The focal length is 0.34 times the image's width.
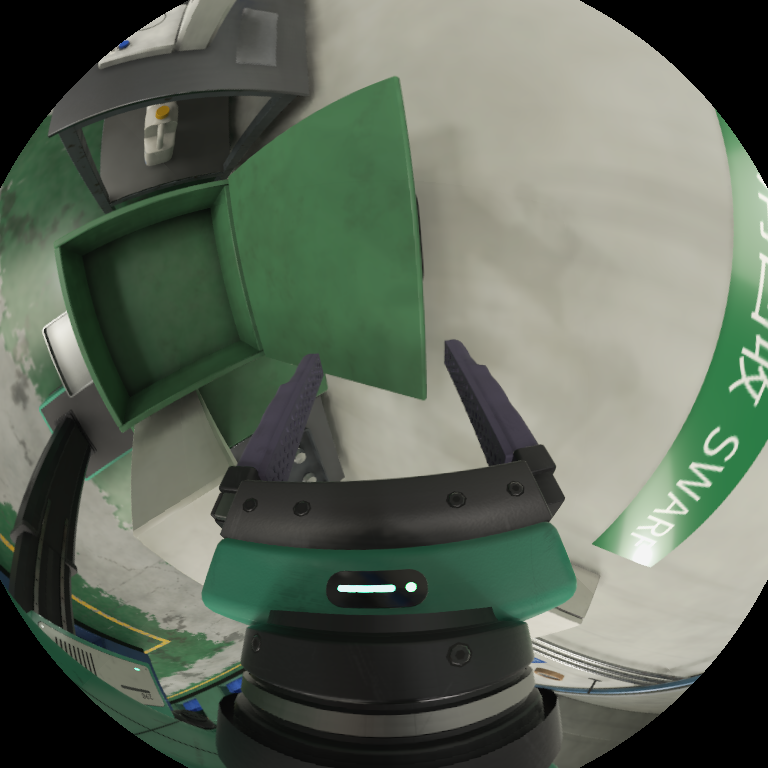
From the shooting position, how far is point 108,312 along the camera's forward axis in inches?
11.19

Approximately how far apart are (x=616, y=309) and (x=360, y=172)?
1.133 feet

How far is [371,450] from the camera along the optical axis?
0.89 meters

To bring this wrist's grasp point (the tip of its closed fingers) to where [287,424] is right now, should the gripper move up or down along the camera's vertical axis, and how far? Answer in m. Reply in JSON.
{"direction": "down", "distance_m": 0.034}

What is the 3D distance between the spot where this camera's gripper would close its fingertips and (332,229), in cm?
16.7

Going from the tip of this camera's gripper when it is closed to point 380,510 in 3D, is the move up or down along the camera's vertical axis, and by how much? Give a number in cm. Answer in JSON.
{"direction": "down", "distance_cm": 4.6}

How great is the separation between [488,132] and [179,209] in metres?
0.53

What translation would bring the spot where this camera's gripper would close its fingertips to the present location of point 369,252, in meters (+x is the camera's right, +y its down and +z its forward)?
(-0.013, -0.109, 0.059)

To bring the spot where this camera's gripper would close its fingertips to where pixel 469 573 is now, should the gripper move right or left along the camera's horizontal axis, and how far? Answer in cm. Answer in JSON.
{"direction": "right", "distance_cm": 1.7}

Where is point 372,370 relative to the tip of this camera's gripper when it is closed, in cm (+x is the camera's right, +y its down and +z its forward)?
(-1.2, 0.1, 13.6)

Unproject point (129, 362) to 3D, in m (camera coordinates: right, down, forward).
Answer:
(-0.520, -0.044, 0.347)

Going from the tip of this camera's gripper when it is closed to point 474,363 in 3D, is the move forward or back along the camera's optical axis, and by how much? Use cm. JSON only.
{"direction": "back", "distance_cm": 3.8}

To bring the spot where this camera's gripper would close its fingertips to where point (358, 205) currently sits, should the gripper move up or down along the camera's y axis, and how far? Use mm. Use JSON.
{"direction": "up", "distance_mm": 152}

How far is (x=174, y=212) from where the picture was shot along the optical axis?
297 mm

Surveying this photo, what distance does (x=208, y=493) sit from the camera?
0.24 m

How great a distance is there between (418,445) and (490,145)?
67.6cm

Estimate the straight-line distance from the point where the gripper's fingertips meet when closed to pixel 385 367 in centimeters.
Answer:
12.2

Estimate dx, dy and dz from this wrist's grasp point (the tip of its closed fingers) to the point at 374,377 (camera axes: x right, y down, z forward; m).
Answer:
(-0.010, 0.009, 0.140)

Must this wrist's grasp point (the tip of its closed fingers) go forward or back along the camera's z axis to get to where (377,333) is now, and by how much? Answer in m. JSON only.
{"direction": "forward", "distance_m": 0.104}

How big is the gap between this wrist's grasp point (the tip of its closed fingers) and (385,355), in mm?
114
